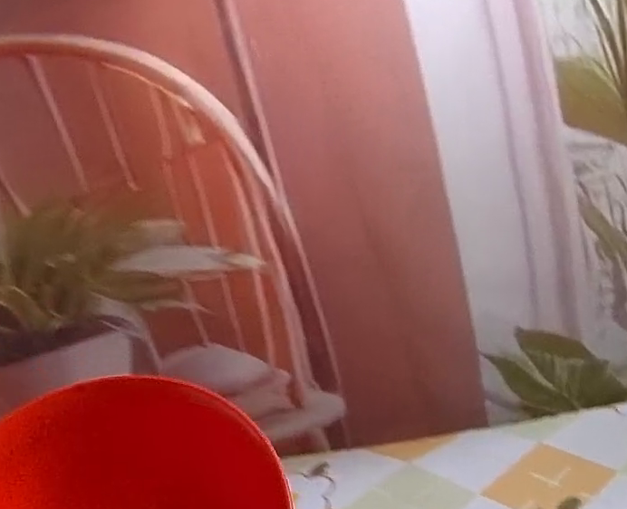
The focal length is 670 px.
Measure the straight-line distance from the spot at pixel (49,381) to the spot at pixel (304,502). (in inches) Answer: 10.4 in
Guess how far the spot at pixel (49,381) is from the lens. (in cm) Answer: 53.1 cm
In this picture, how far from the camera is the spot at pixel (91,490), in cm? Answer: 18.4 cm
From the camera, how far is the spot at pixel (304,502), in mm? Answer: 388 mm
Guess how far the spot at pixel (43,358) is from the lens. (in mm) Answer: 520 mm
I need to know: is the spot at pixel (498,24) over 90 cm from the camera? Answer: no
